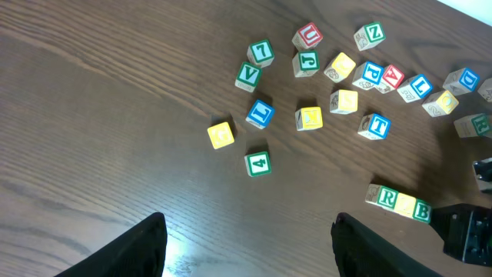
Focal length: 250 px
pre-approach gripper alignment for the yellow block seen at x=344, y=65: 146 millimetres to the right; 7 millimetres up
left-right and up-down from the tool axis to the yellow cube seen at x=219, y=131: 39 millimetres to the left; 71 millimetres down
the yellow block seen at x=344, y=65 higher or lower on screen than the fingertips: higher
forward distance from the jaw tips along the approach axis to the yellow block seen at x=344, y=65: 318 millimetres
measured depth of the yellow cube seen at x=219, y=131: 347 millimetres
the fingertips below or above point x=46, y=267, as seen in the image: above
